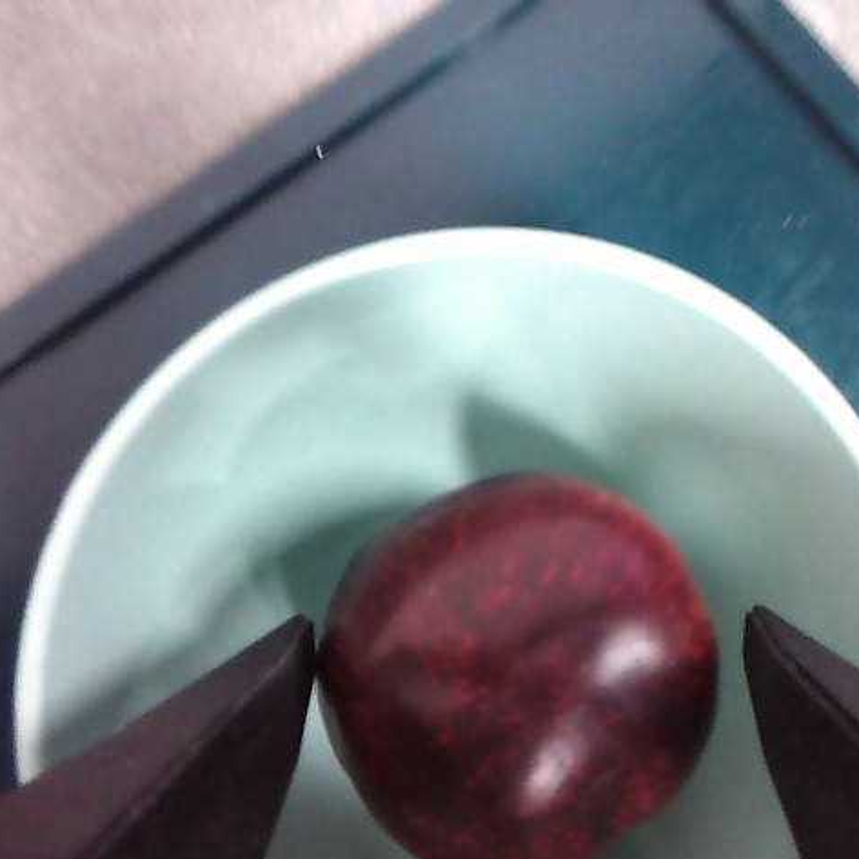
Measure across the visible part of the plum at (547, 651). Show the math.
Physical size ≈ 5.0 cm
Opposite edges: (362, 794), (677, 552)
Size in pixels = sqrt((677 - 362)^2 + (794 - 552)^2) = 397 px
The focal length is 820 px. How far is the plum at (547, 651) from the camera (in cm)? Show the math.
Distance = focal length * physical size / size in pixels = 820 * 5.0 / 397 = 10.3 cm
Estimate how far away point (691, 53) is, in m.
0.192
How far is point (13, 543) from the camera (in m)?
0.158
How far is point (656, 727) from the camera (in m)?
0.098
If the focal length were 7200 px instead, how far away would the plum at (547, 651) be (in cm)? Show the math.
Distance = focal length * physical size / size in pixels = 7200 * 5.0 / 397 = 90.7 cm
